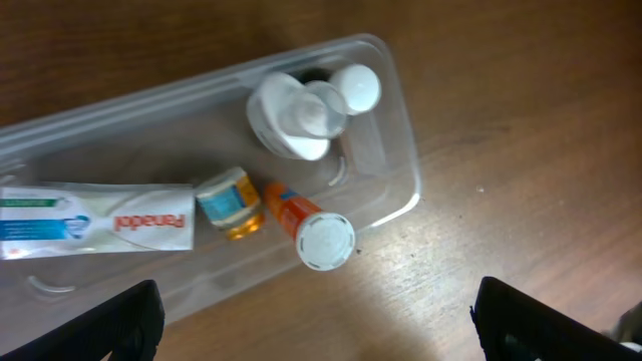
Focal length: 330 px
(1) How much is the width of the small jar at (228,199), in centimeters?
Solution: 4.4
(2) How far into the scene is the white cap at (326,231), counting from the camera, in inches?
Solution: 7.2
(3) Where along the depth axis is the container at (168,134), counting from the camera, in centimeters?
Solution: 27.7
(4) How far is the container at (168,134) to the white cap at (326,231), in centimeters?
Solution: 17.7
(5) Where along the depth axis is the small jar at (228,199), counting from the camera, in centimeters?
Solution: 25.9
